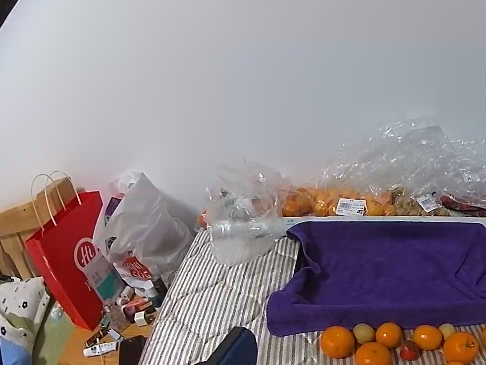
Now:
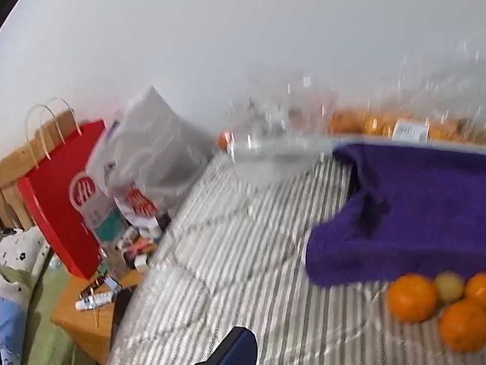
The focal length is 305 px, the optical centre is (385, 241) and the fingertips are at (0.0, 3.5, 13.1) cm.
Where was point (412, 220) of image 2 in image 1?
[344, 285]
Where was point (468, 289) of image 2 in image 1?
[376, 335]
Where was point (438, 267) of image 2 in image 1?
[356, 320]
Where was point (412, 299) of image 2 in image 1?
[335, 342]
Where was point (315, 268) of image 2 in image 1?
[273, 323]
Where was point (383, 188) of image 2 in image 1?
[324, 259]
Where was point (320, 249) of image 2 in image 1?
[275, 310]
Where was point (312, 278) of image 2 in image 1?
[271, 330]
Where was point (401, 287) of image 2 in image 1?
[328, 334]
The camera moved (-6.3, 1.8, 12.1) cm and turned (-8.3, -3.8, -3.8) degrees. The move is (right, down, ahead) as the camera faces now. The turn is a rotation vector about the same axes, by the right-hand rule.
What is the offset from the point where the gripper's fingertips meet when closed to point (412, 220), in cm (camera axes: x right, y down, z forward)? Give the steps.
Same point in image 1: (344, 285)
Lens distortion: small
Corrected for the turn = (344, 285) rotated by (8.3, 3.8, 3.8) degrees = (363, 238)
Disparity in x = 363 - 412 = -49 px
Pixels from centre = 363 - 385 = -22 px
Depth = (focal length · move right - pixels from centre · move ahead) / disparity = (305 · (-6.3) - (-22) · 12.1) / (-49) = (-1921.5 - (-266.2)) / (-49) = -1655.3 / (-49) = 33.8 cm
Right of the camera = (x - centre x) · depth / focal length = (412 - 385) · 33.8 / 305 = 3.0 cm
Down from the camera = (y - centre y) · depth / focal length = (220 - 241) · 33.8 / 305 = -2.3 cm
From the fingertips = (right, down, depth) - fingertips = (3.0, -2.3, 33.8) - (0.0, 3.5, 13.1) = (3.0, -5.8, 20.7) cm
Is that point where the fingertips would close? no
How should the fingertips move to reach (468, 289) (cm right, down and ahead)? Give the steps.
Same point in image 1: (376, 335)
Lens distortion: small
Corrected for the turn = (376, 335) rotated by (8.3, 3.8, 3.8) degrees = (392, 288)
Disparity in x = 392 - 468 = -76 px
Pixels from centre = 392 - 385 = 7 px
Depth = (focal length · move right - pixels from centre · move ahead) / disparity = (305 · (-6.3) - 7 · 12.1) / (-76) = (-1921.5 - 84.7) / (-76) = -2006.2 / (-76) = 26.4 cm
Right of the camera ≈ 7.4 cm
Down from the camera ≈ 4.3 cm
From the fingertips = (right, down, depth) - fingertips = (7.4, 4.3, 26.4) - (0.0, 3.5, 13.1) = (7.4, 0.8, 13.3) cm
Is that point where the fingertips would close? no
